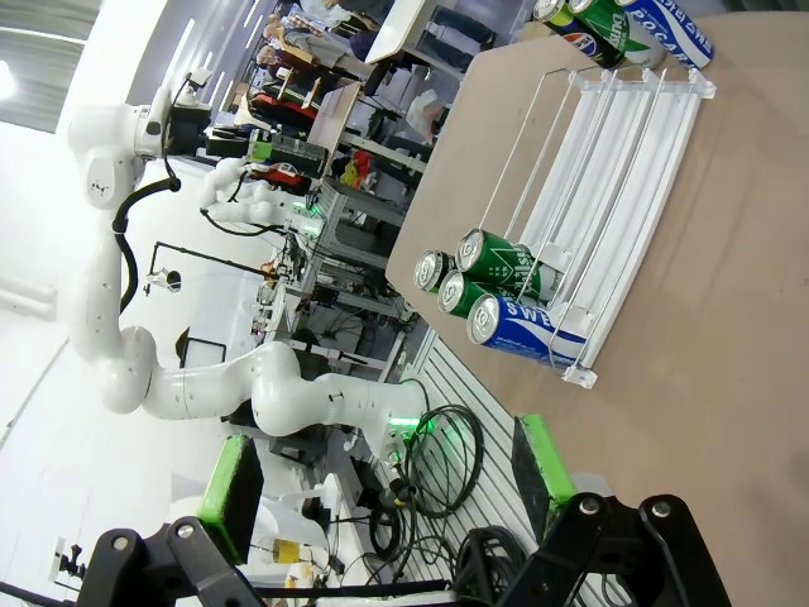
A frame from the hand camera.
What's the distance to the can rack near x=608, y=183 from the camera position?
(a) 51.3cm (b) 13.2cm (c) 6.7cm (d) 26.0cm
a
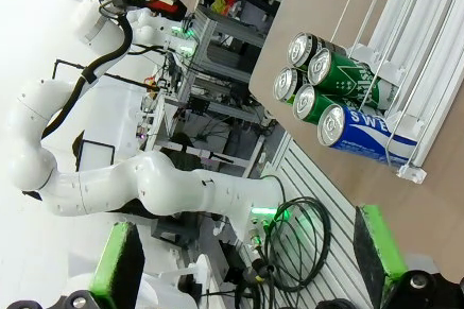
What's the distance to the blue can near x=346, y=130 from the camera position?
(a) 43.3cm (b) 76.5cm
a
